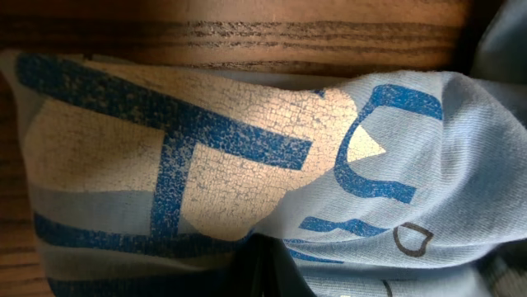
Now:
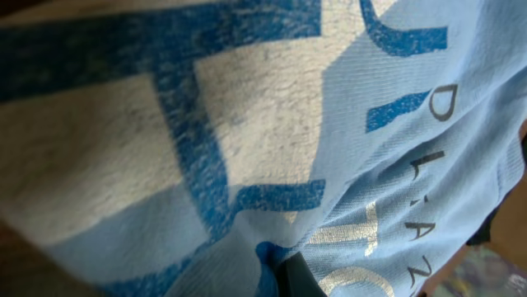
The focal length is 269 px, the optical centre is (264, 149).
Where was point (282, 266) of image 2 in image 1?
on the gripper
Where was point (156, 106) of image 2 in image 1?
moved
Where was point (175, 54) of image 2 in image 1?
moved
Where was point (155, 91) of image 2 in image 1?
moved
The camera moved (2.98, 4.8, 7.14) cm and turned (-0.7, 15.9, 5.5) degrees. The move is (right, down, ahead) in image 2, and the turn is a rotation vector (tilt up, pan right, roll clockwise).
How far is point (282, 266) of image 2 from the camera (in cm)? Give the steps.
In image 1: it moves with the camera, so can't triangulate
Depth by eye ≈ 6.8 cm
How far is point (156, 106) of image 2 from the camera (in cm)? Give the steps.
In image 1: it moved, so can't triangulate
Depth by eye ≈ 5.7 cm
